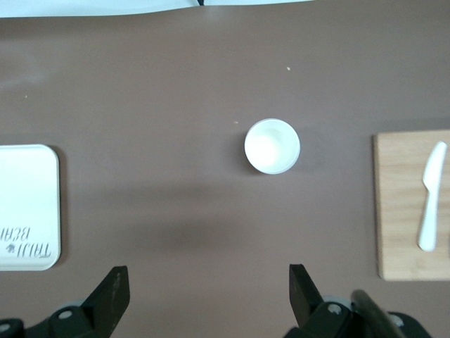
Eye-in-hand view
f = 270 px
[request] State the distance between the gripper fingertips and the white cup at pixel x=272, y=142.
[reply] About 12.5 inches.
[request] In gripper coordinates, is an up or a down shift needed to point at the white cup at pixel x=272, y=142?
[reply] Up.
